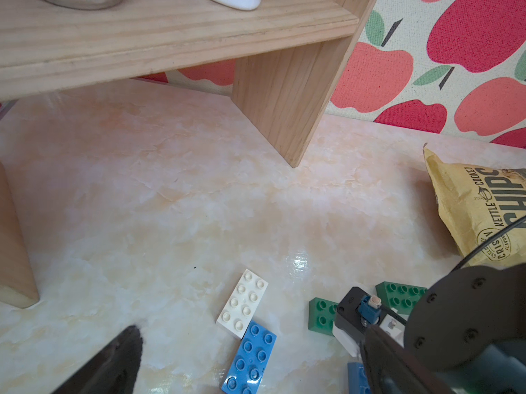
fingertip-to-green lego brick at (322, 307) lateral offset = Right: 8.0 centimetres.
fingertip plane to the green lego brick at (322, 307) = 13.1 centimetres.
